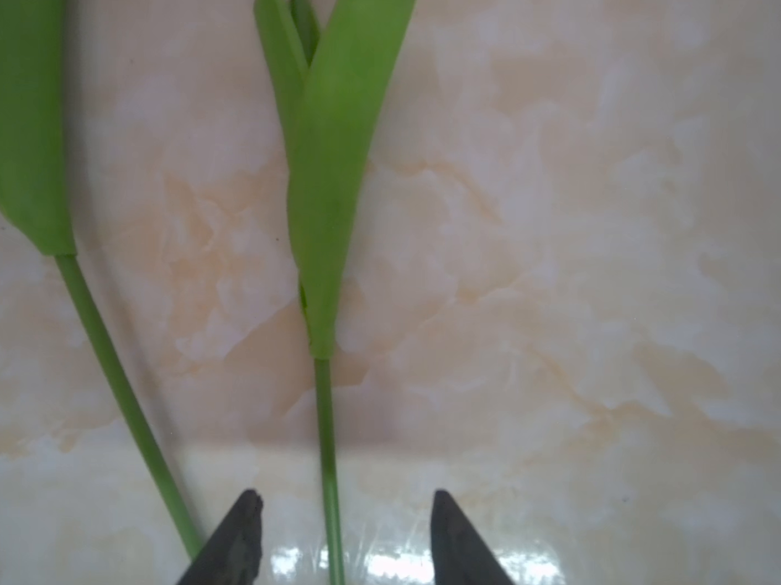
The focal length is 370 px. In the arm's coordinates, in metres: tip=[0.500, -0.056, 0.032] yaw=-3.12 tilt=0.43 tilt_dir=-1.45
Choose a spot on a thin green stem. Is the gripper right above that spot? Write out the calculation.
Thin green stem: pixel (148, 446)
Where the gripper would land: (341, 473)
Offset right in the picture ~ -0.058 m
Offset up in the picture ~ 0.009 m
Picture right, in the arm's axes = (cos(yaw), sin(yaw)) = (cos(-3.12), sin(-3.12)) = (-1.000, -0.022)
Picture up, in the arm's axes = (-sin(yaw), cos(yaw)) = (0.022, -1.000)
Move = offset right * picture right + offset up * picture up = -0.058 * (-1.000, -0.022) + 0.009 * (0.022, -1.000) = (0.058, -0.008) m
New position = tip + move = (0.500, -0.056) + (0.058, -0.008) = (0.558, -0.064) m
Distance to move = sqrt(0.058**2 + (-0.008)**2) = 0.059 m
Lined up (within 0.02 m)? 0.059 >= 0.02, so no
